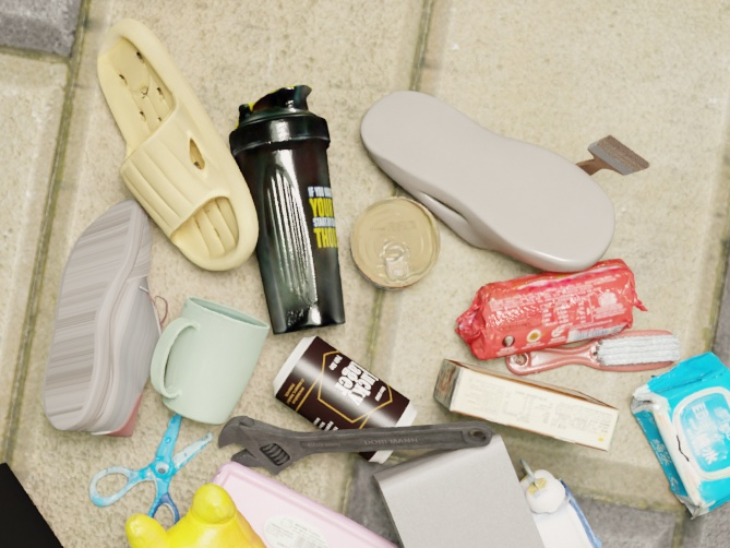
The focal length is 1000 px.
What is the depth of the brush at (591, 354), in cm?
98.0
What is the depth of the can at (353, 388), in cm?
95.2
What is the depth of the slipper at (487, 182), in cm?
96.3
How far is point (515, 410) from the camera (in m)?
0.90
